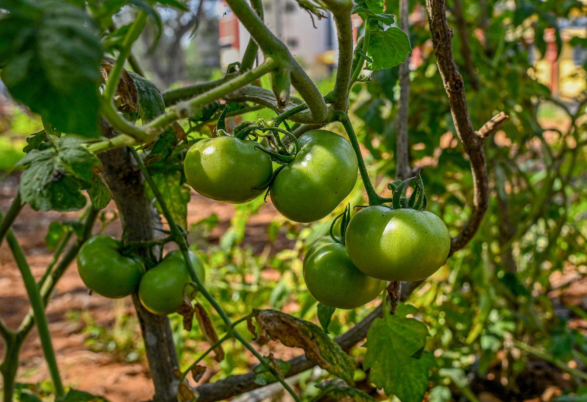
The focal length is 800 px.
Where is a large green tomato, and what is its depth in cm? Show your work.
Pixel: (397, 243)
Edge pixels: (344, 237), (449, 247)
Size in the image = √((449 − 344)² + (247 − 237)²) = 105 px
Physical size ≈ 7.3 cm
Distance from the camera = focal length × physical size / size in the image = 800 × 7.3 / 105 = 55.6 cm
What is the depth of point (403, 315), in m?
0.72
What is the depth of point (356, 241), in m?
0.56
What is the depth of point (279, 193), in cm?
54.9
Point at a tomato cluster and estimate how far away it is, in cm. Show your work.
Pixel: (287, 184)
Edge pixels: (184, 167), (356, 177)
Size in the image = √((356 − 184)² + (177 − 167)²) = 172 px
Physical size ≈ 11.8 cm
Distance from the camera = focal length × physical size / size in the image = 800 × 11.8 / 172 = 54.9 cm
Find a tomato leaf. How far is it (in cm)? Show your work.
Pixel: (305, 341)
Edge pixels: (255, 311), (354, 370)
Size in the image = √((354 − 255)² + (370 − 311)²) = 115 px
Physical size ≈ 9.9 cm
Distance from the camera = focal length × physical size / size in the image = 800 × 9.9 / 115 = 68.9 cm
